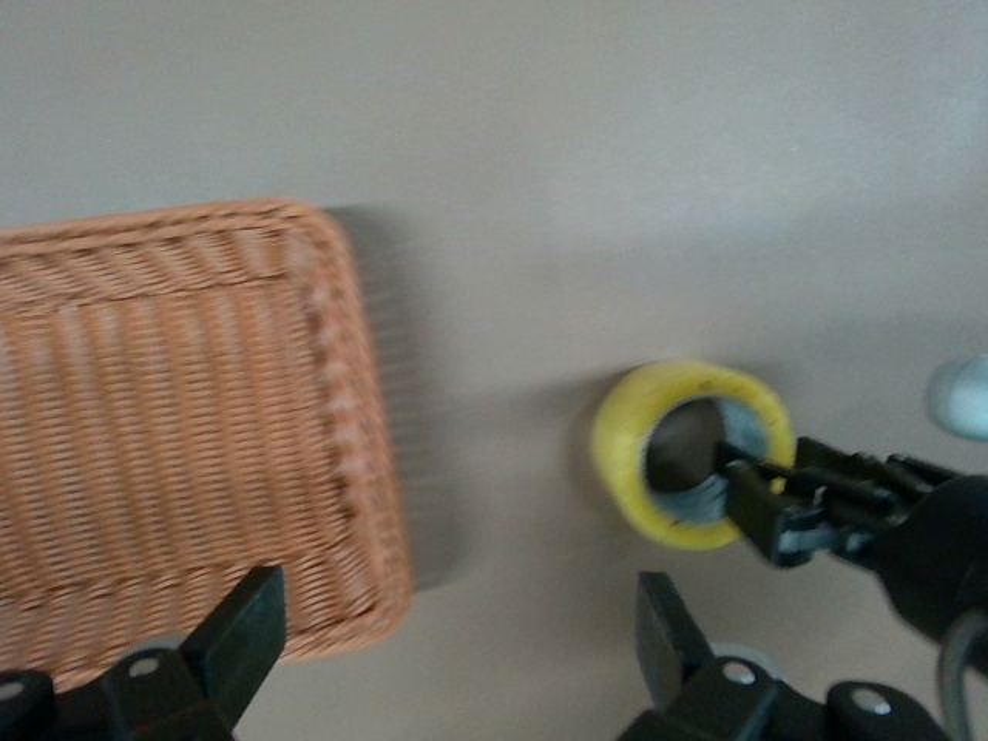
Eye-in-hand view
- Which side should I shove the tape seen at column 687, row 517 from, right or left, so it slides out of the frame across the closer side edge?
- left
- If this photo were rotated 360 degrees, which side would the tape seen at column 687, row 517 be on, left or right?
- right
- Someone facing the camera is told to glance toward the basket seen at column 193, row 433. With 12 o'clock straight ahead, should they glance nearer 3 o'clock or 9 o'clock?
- 3 o'clock
